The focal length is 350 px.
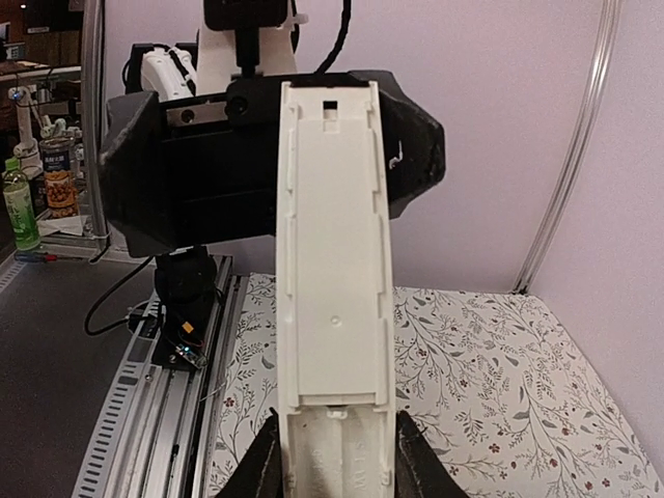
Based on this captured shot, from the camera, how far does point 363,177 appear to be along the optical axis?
0.089 metres

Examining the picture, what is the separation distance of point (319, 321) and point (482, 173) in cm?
71.4

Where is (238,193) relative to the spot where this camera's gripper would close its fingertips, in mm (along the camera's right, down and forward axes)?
(-42, -75, 54)

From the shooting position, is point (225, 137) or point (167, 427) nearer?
point (225, 137)

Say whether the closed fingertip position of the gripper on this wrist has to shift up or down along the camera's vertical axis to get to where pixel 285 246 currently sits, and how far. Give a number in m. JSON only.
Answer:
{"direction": "up", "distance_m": 0.052}

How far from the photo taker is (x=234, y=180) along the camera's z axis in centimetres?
14.7

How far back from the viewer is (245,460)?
0.068 m

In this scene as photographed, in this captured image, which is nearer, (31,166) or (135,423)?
(135,423)

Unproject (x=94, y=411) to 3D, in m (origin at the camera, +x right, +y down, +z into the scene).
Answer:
(-0.312, 0.215, 0.356)

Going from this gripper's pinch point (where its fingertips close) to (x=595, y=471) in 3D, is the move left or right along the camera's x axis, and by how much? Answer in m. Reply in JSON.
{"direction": "right", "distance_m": 0.400}

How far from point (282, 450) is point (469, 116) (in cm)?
69.4

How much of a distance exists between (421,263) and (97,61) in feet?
2.612

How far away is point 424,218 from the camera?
735mm

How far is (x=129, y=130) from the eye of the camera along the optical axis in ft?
0.283

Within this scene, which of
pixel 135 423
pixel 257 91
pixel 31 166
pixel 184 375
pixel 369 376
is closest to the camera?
pixel 369 376

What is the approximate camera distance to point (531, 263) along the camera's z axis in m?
0.805

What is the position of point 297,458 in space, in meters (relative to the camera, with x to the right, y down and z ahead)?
(-0.009, 0.053, 0.077)

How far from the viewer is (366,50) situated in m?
0.559

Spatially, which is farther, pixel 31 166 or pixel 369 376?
pixel 31 166

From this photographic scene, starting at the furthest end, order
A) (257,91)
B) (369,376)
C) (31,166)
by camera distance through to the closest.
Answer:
(31,166)
(257,91)
(369,376)

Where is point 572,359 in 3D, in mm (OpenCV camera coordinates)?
(493, 233, 592)

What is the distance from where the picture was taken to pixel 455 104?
61.9 cm

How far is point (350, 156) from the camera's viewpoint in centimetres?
9.0

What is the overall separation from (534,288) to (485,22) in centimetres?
64.5

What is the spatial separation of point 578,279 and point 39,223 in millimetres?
1288

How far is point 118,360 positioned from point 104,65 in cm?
51.9

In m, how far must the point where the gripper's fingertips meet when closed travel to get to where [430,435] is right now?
0.415
